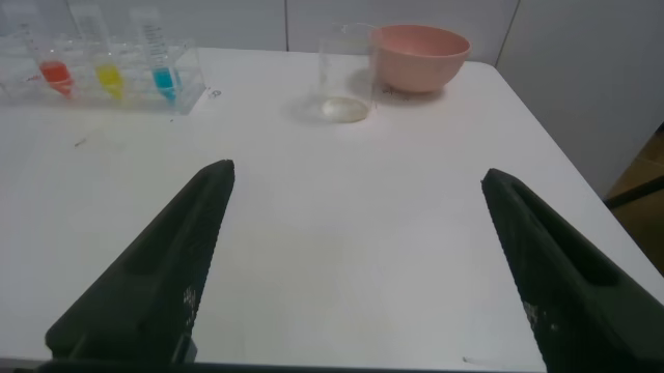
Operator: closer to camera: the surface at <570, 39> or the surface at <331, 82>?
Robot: The surface at <331, 82>, I think.
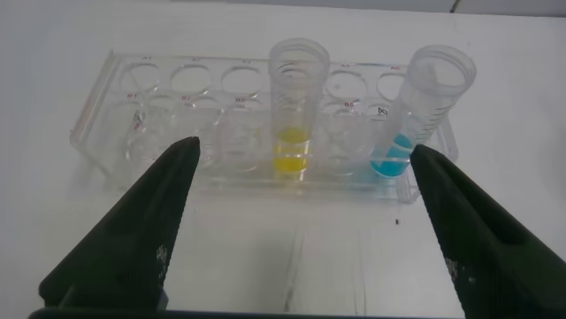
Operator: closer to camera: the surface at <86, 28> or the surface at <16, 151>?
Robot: The surface at <16, 151>, I think.
